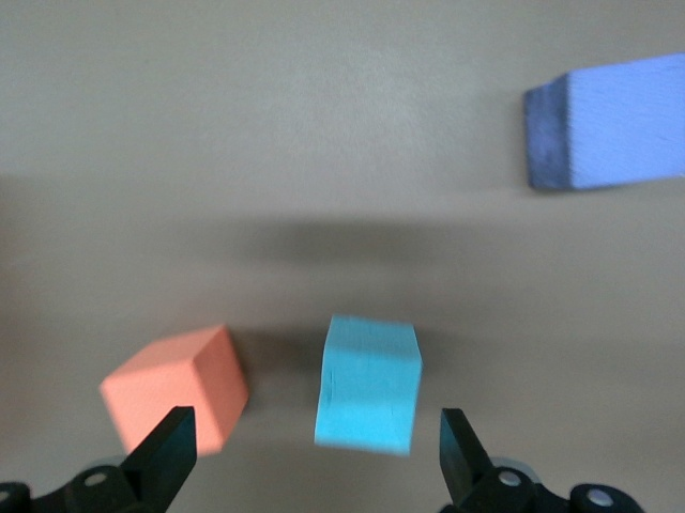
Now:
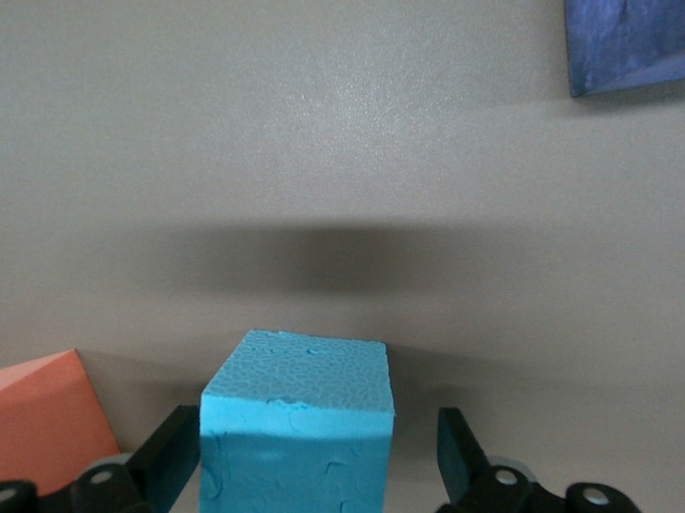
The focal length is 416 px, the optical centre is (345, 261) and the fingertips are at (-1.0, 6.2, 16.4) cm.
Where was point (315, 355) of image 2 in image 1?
[374, 331]
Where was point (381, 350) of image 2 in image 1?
[411, 328]
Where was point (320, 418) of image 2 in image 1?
[381, 364]
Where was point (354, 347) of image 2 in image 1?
[396, 326]
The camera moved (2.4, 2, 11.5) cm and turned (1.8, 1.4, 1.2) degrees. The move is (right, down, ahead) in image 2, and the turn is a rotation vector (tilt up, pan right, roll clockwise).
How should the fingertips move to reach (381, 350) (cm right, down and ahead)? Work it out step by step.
Match in image 1: (411, 328)
Lens distortion: small
Without the rotation = (411, 328) rotated by (-1.8, -1.4, -1.2) degrees = (402, 340)
Disparity in x = 402 - 381 = 21 px
Pixels from centre = 402 - 345 = 57 px
Depth = (focal length · move right - pixels from centre · move ahead) / disparity = (416 · 2.4 - 57 · 11.5) / 21 = (998.4 - 655.5) / 21 = 342.9 / 21 = 16.3 cm
Right of the camera = (x - centre x) · depth / focal length = (381 - 345) · 16.3 / 416 = 1.4 cm
Down from the camera = (y - centre y) · depth / focal length = (350 - 261) · 16.3 / 416 = 3.5 cm
From the fingertips = (right, down, depth) - fingertips = (1.4, 3.5, 16.3) - (-1.0, 6.2, 16.4) = (2.4, -2.7, -0.1) cm
Is that point where the fingertips would close? no
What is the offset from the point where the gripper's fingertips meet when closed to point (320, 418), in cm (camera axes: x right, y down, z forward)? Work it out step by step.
Match in image 1: (381, 364)
Lens distortion: small
Without the rotation = (381, 364) rotated by (-1.8, -1.4, -1.2) degrees = (373, 377)
Disparity in x = 373 - 320 = 53 px
Pixels from centre = 373 - 345 = 28 px
Depth = (focal length · move right - pixels from centre · move ahead) / disparity = (416 · 2.4 - 28 · 11.5) / 53 = (998.4 - 322) / 53 = 676.4 / 53 = 12.8 cm
Right of the camera = (x - centre x) · depth / focal length = (320 - 345) · 12.8 / 416 = -0.8 cm
Down from the camera = (y - centre y) · depth / focal length = (418 - 261) · 12.8 / 416 = 4.8 cm
From the fingertips = (right, down, depth) - fingertips = (-0.8, 4.8, 12.8) - (-1.0, 6.2, 16.4) = (0.2, -1.4, -3.6) cm
Is that point where the fingertips would close? maybe
